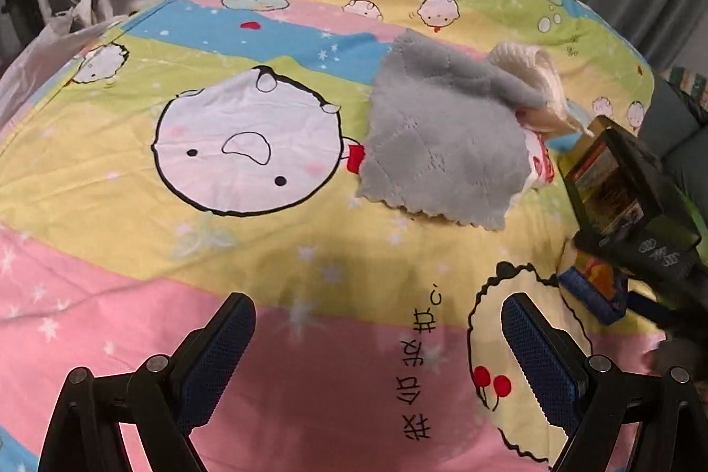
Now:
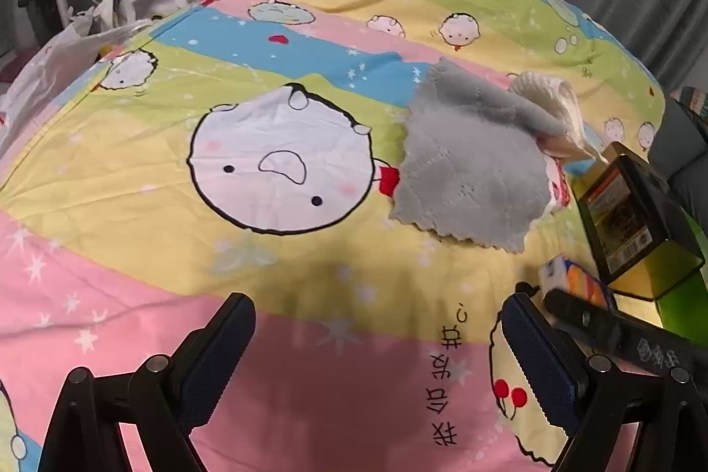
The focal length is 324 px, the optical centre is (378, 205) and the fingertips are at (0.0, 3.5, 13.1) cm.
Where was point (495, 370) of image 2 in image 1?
[474, 357]
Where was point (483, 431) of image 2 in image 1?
[461, 424]
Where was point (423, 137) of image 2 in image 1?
[389, 109]
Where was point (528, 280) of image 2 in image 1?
[510, 260]
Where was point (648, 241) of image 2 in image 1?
[640, 216]
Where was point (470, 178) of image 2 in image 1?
[440, 150]
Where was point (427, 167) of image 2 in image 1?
[393, 140]
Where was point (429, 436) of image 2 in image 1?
[400, 430]
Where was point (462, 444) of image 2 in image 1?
[437, 438]
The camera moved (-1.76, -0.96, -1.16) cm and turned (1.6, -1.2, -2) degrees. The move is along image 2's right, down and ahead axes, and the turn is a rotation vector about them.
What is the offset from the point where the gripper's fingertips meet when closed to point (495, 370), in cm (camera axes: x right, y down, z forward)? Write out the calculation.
Match in image 1: (474, 357)
Lens distortion: too large to triangulate
Estimated depth ≈ 17.9 cm
Right of the camera ≈ 7.5 cm
Down from the camera ≈ 10.6 cm
Offset = (right, down, depth) - fingertips = (7.5, 10.6, 17.9) - (0.0, 3.5, 13.1) = (7.5, 7.1, 4.8) cm
Is that point where the fingertips would close? no
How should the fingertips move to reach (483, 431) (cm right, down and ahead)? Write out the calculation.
Match in image 1: (461, 424)
Lens distortion: too large to triangulate
Estimated depth ≈ 14.5 cm
Right of the camera ≈ 6.0 cm
Down from the camera ≈ 13.0 cm
Offset = (right, down, depth) - fingertips = (6.0, 13.0, 14.5) - (0.0, 3.5, 13.1) = (6.0, 9.5, 1.4) cm
Is that point where the fingertips would close? no
